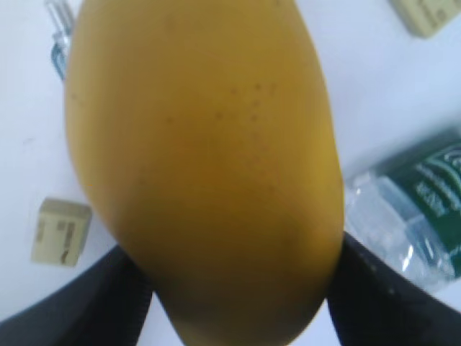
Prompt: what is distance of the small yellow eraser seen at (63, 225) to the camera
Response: 16.5 cm.

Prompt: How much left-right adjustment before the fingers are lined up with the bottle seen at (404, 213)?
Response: 7.4 cm to the right.

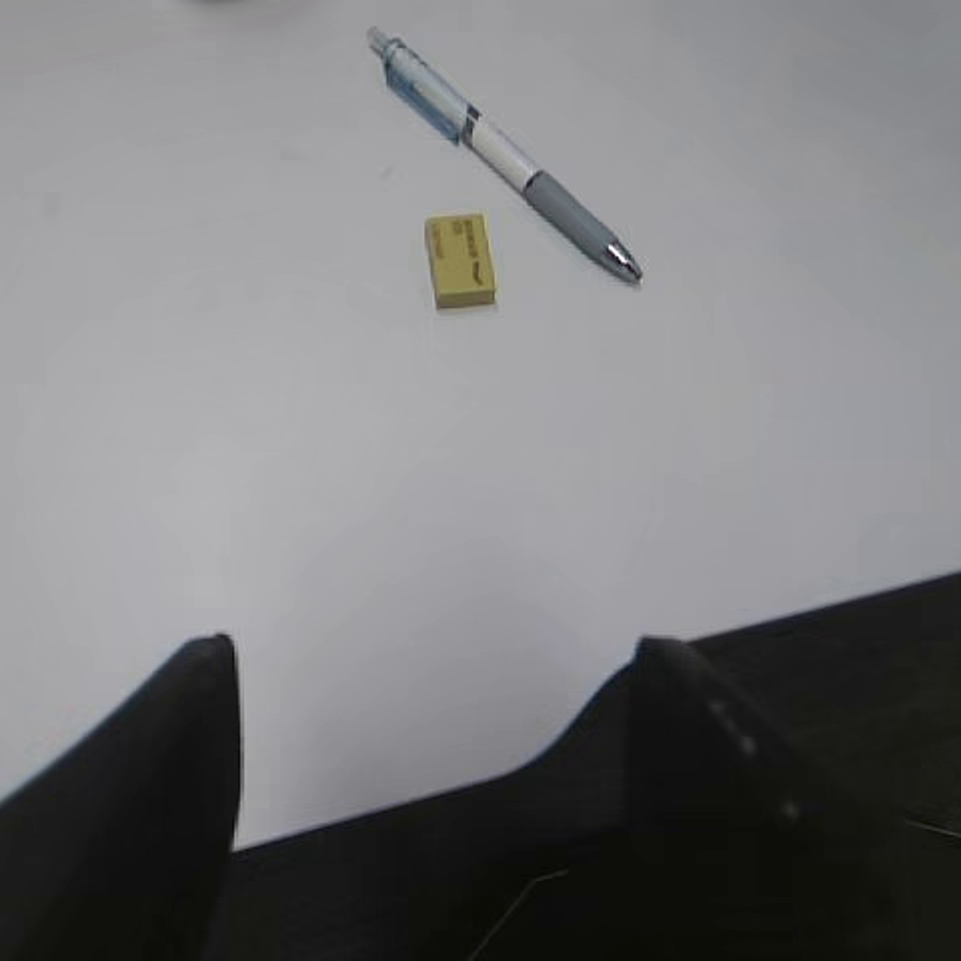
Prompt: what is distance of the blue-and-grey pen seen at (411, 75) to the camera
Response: 38.5 cm.

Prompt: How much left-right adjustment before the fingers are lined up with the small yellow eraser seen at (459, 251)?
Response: 1.4 cm to the right.

